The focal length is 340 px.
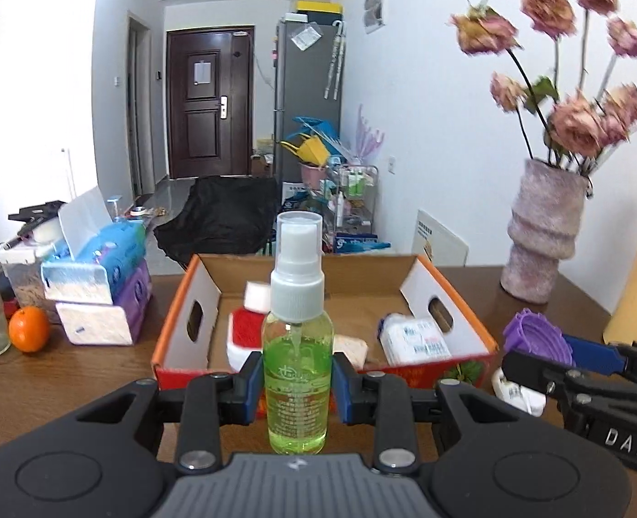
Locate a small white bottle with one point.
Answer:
(520, 394)

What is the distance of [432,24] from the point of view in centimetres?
120.1

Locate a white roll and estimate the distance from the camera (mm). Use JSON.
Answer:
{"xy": [258, 296], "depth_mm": 333}

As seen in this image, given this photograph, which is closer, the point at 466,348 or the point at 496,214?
the point at 466,348

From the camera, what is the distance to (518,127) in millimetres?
854

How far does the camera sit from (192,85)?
12.757 feet

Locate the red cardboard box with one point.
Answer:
(456, 373)

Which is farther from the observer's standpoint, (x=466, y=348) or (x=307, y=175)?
(x=307, y=175)

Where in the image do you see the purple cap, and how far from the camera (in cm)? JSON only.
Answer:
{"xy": [536, 335], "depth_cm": 17.9}

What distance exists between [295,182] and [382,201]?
1.18 metres

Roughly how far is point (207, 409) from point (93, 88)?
2.81 meters

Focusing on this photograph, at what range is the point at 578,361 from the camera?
0.17 m

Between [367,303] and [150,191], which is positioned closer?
[367,303]

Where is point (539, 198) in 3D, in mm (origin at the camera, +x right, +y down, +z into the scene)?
(359, -102, 464)

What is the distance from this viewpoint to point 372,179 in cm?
200.9

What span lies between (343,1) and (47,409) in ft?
10.86

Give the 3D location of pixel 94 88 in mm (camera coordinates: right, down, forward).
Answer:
(-1666, -1325, 1938)

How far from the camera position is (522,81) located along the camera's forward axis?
0.79 metres

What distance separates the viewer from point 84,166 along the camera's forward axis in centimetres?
209.9

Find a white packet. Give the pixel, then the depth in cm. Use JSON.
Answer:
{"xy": [415, 339], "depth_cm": 34.2}

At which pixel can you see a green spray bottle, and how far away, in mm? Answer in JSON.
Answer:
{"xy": [297, 373], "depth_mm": 127}

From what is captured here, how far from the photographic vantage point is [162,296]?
481 mm

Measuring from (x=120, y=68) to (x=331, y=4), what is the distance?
1998 mm
